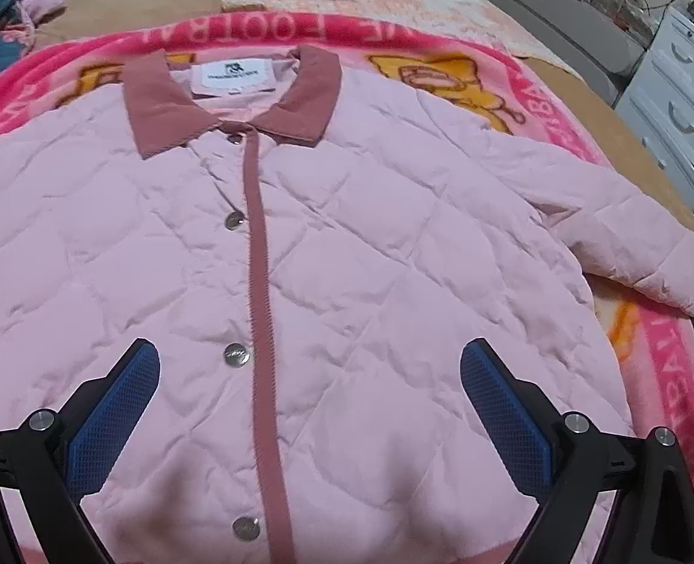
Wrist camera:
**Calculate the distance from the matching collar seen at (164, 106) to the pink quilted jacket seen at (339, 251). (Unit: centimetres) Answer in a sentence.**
The real-world distance between the matching collar seen at (164, 106) and the pink quilted jacket seen at (339, 251) is approximately 21.6 cm.

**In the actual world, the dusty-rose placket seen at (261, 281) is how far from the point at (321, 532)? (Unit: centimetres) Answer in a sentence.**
As the crow flies, the dusty-rose placket seen at (261, 281) to the point at (321, 532) is 15.4 cm.

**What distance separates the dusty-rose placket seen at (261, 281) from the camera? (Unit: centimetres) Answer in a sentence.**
Looking through the camera, the dusty-rose placket seen at (261, 281) is about 23.0 cm away.

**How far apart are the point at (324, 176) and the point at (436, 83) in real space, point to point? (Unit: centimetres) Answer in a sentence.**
In the real scene, the point at (324, 176) and the point at (436, 83) are separated by 27.0 cm, point to point.

